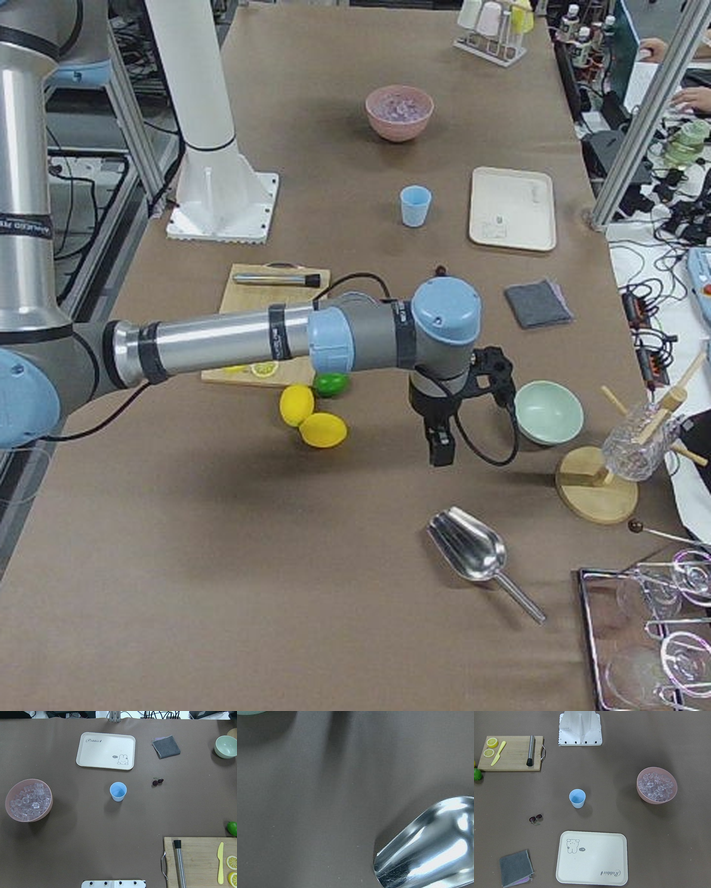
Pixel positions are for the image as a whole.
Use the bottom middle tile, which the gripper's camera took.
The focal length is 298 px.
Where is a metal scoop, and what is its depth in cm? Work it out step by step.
Position in the image: (444, 848)
Endpoints: (440, 801), (470, 883)
Size in the image = √((470 − 440)² + (883 − 801)²) = 87 px
Real size ≈ 10.4 cm
Distance from the camera = focal length × real size ÷ size in the image = 298 × 10.4 ÷ 87 = 35.6 cm
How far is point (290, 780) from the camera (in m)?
0.367
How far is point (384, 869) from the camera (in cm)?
35.7
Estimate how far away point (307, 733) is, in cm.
37.1
